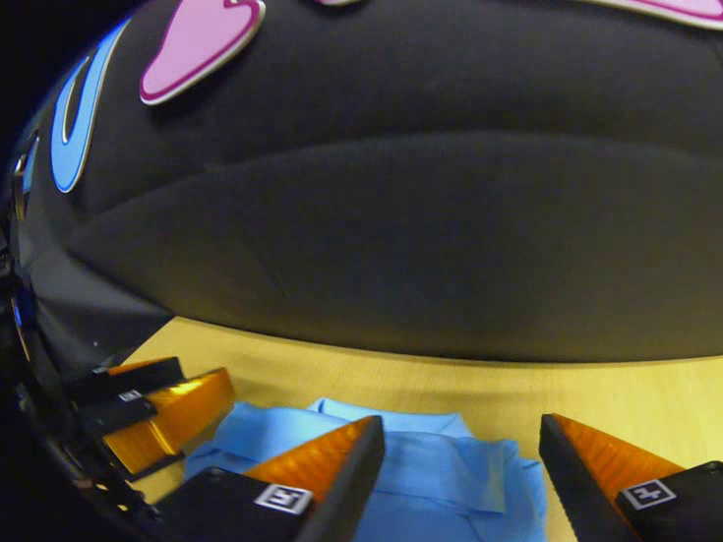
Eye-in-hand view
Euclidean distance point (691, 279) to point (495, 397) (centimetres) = 20.2
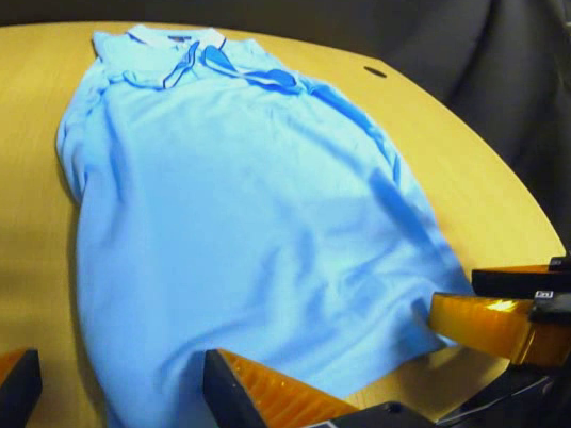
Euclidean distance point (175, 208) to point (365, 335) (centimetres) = 15.6
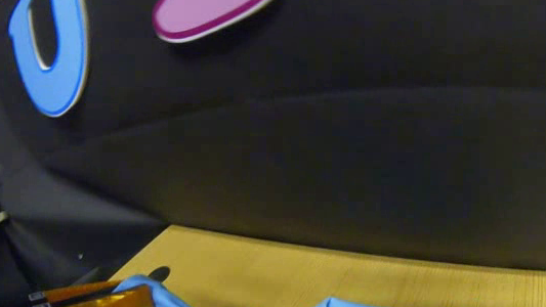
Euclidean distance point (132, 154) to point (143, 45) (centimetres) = 20.7
